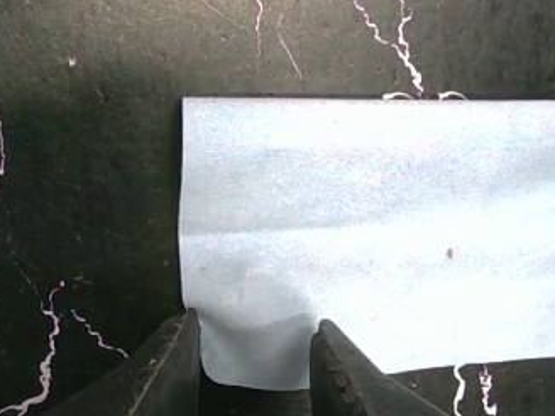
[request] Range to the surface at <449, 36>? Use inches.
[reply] 5.8
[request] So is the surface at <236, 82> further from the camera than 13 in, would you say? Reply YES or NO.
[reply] NO
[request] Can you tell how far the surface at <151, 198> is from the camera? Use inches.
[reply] 5.6
